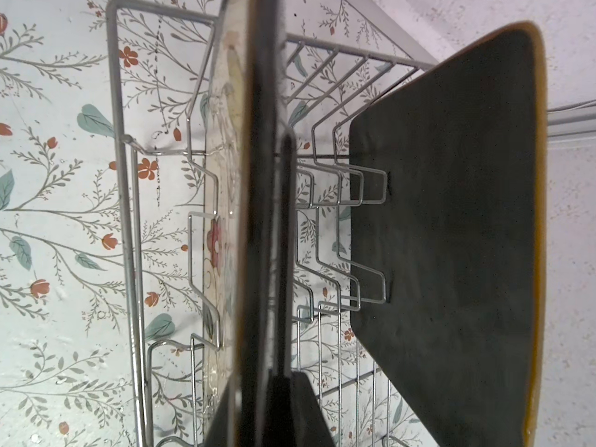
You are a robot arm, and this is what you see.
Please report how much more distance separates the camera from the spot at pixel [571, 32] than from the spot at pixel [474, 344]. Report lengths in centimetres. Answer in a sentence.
The distance from the camera to the spot at pixel [571, 32] minus the distance to the spot at pixel [474, 344] comes out to 21.3 cm.
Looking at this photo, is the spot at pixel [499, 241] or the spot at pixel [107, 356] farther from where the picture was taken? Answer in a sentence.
Given the spot at pixel [499, 241] and the spot at pixel [107, 356], the farther one from the lens is the spot at pixel [107, 356].
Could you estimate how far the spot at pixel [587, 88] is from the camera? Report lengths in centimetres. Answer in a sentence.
Relative to the camera, the spot at pixel [587, 88] sits at a depth of 45.6 cm.
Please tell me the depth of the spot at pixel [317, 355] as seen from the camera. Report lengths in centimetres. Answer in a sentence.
The range from the camera to the spot at pixel [317, 355] is 35.4 cm.
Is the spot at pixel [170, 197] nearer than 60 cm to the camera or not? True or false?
True.
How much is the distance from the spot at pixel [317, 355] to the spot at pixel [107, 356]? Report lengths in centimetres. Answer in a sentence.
The distance of the spot at pixel [317, 355] from the spot at pixel [107, 356] is about 21.1 cm.
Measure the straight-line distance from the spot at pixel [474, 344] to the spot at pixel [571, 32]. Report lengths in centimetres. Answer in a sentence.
The distance from the spot at pixel [474, 344] to the spot at pixel [571, 32] is 40.5 cm.
